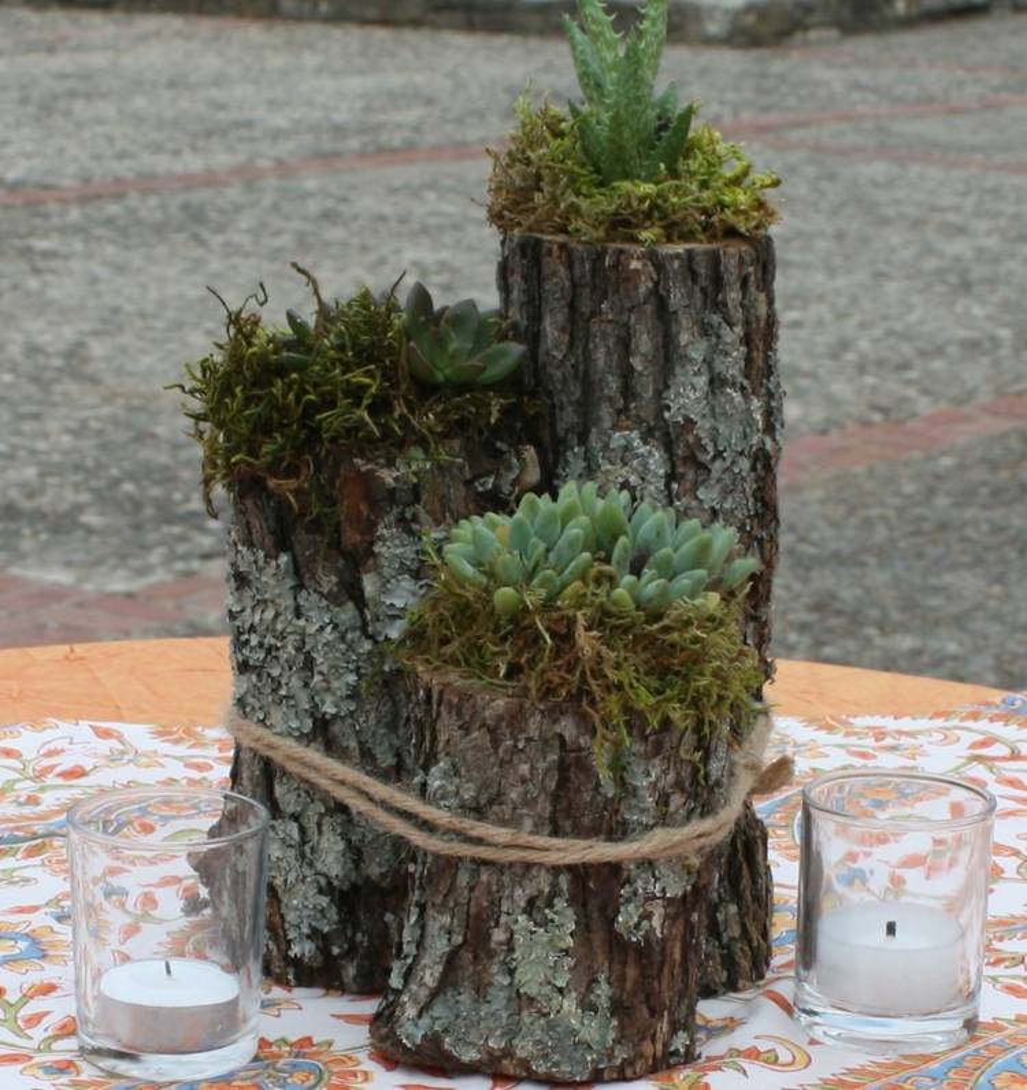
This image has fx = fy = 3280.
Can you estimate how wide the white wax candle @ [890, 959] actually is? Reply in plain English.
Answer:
It's about 40 mm across.
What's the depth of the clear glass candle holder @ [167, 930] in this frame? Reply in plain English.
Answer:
I'd say 858 mm.
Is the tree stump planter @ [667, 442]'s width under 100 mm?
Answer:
Yep
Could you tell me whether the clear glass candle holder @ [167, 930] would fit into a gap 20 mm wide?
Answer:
Nope
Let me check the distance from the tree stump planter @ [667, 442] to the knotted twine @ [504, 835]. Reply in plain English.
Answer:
~129 mm
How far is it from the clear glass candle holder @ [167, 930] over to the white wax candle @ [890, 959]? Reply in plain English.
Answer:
Looks like 191 mm.
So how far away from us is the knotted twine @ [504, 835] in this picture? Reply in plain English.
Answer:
843 mm.
